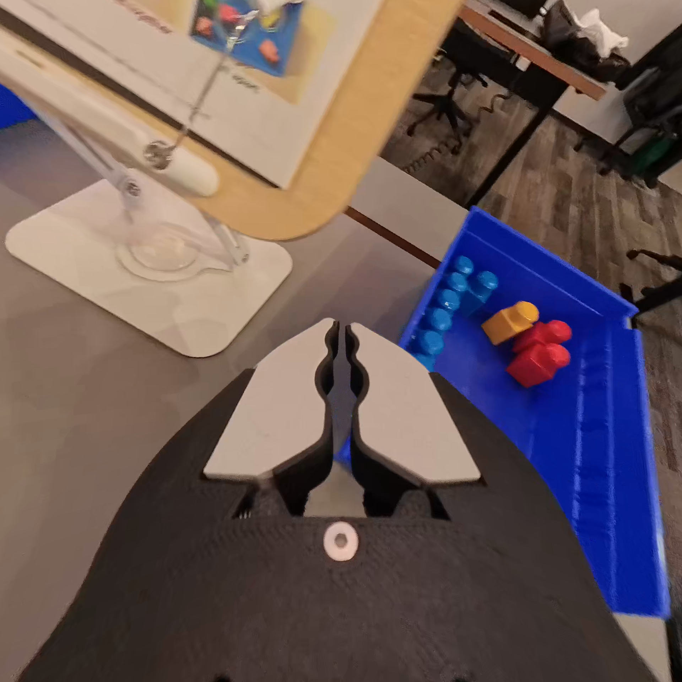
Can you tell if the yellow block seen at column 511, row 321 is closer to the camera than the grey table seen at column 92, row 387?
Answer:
no
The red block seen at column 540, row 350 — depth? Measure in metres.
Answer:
approximately 0.322 metres
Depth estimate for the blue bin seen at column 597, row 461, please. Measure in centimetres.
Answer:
approximately 25.0 centimetres
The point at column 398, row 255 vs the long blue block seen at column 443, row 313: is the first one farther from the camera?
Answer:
yes
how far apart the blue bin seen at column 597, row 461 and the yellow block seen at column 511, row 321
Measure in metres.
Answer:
approximately 0.159 metres
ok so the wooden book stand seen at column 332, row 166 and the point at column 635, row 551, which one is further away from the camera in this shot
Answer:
the point at column 635, row 551
